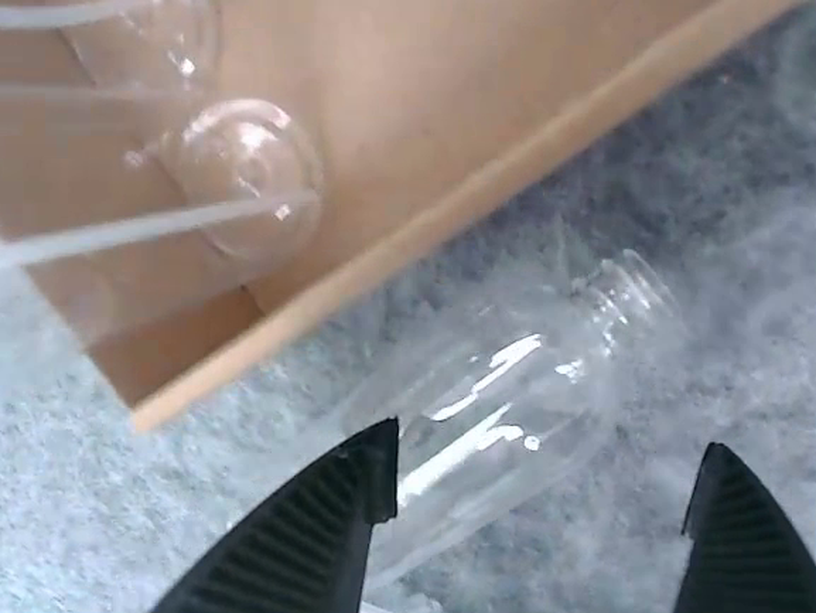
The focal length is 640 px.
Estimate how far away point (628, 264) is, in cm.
15.5
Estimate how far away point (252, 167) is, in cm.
17.9
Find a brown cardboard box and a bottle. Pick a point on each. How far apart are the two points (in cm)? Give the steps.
Brown cardboard box: pixel (439, 106), depth ≈ 16.1 cm
Bottle: pixel (501, 402), depth ≈ 17.4 cm
Offset in the image plane ≈ 7.8 cm
Depth offset = 17.4 - 16.1 = 1.3 cm
Straight-line distance = √(offset in the image plane² + depth offset²) = √(7.8² + 1.3²) = 7.9 cm
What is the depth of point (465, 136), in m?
0.161
